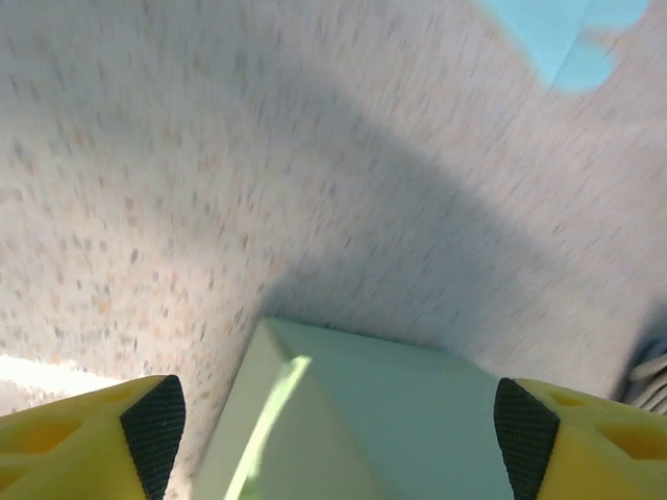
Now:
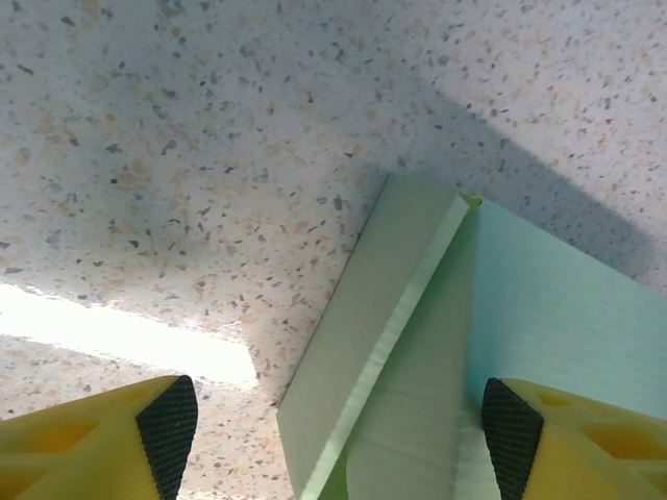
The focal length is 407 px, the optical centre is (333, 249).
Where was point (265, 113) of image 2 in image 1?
[290, 129]
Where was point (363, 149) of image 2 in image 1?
[348, 155]
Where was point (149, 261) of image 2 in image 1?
[214, 222]
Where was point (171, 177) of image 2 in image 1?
[232, 166]
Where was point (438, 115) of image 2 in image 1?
[393, 136]
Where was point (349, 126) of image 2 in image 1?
[340, 140]
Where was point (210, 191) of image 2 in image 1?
[255, 176]
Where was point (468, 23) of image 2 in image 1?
[409, 81]
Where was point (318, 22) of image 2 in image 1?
[322, 77]
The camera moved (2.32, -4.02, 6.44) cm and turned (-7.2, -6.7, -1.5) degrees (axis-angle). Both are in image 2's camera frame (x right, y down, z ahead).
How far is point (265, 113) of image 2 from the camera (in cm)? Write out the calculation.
Same point in image 1: (290, 129)
Lens distortion: small
Without the rotation = (290, 129) rotated by (7.2, 6.7, 1.5) degrees = (341, 71)
Disparity in x = 341 - 265 = 76 px
Pixels from centre = 341 - 333 = 8 px
Depth = (focal length · move right - pixels from centre · move ahead) / disparity = (407 · 2.32 - 8 · 6.44) / 76 = (944.24 - 51.52) / 76 = 892.72 / 76 = 11.7 cm
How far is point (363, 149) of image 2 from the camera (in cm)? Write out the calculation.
Same point in image 1: (348, 155)
Lens distortion: small
Without the rotation = (348, 155) rotated by (7.2, 6.7, 1.5) degrees = (401, 99)
Disparity in y = 99 - 149 = -50 px
Pixels from centre = 99 - 249 = -150 px
Depth = (focal length · move down - pixels from centre · move ahead) / disparity = (407 · (-4.02) - (-150) · 6.44) / (-50) = (-1636.14 - (-966)) / (-50) = -670.14 / (-50) = 13.4 cm
